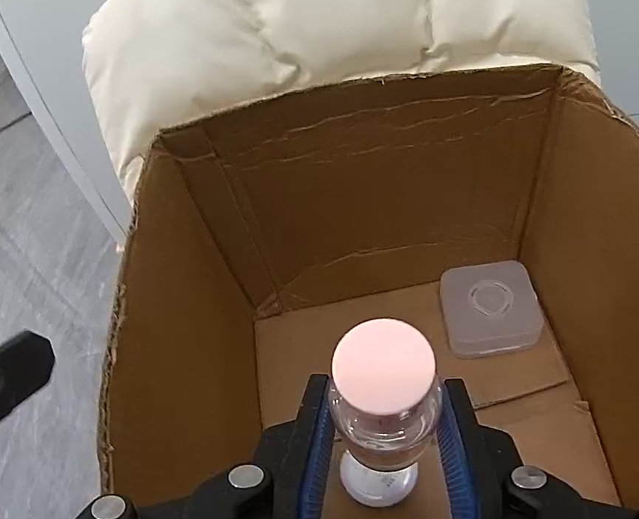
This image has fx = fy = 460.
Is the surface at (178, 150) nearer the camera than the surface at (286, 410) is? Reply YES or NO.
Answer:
YES.
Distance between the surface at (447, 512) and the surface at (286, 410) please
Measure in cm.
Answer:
Between the surface at (447, 512) and the surface at (286, 410), the distance is 15 cm.
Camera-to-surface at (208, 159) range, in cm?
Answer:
The camera sees the surface at (208, 159) at a depth of 29 cm.
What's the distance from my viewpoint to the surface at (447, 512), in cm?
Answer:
The distance from the camera to the surface at (447, 512) is 29 cm.
